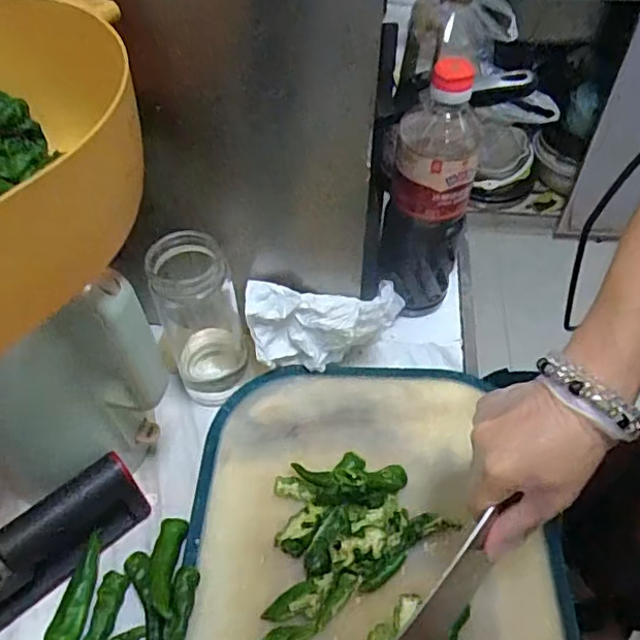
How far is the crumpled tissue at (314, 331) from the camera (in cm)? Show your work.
Endpoints: (244, 304), (404, 305)
Actual size ≈ 15.7 cm
Size in pixels = √((404 - 244)² + (305 - 304)²) = 160 px
Focal length ≈ 580 px
Distance from the camera = focal length · actual size / size in pixels = 580 · 15.7 / 160 = 56.9 cm
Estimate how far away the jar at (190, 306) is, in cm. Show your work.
Endpoints: (177, 231), (221, 404)
Actual size ≈ 16.5 cm
Size in pixels = √((221 - 177)² + (404 - 231)²) = 179 px
Distance from the camera = focal length · actual size / size in pixels = 580 · 16.5 / 179 = 53.5 cm
